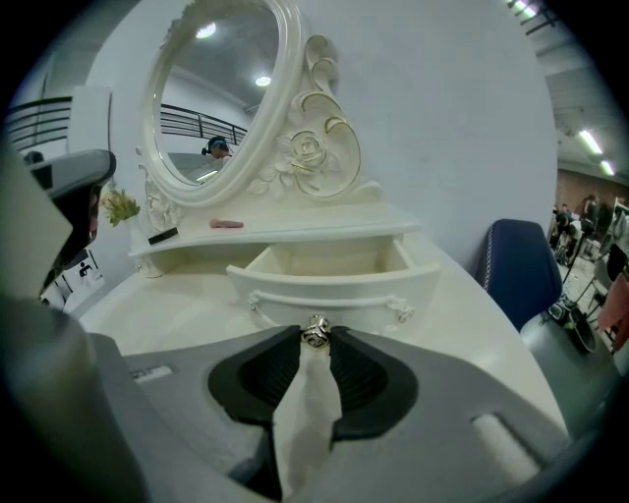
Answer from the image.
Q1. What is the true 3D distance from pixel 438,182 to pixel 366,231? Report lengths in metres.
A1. 0.237 meters

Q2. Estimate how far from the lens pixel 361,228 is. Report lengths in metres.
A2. 0.133 meters

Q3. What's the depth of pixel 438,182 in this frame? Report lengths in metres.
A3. 0.221 meters

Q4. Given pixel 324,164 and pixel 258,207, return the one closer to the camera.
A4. pixel 324,164

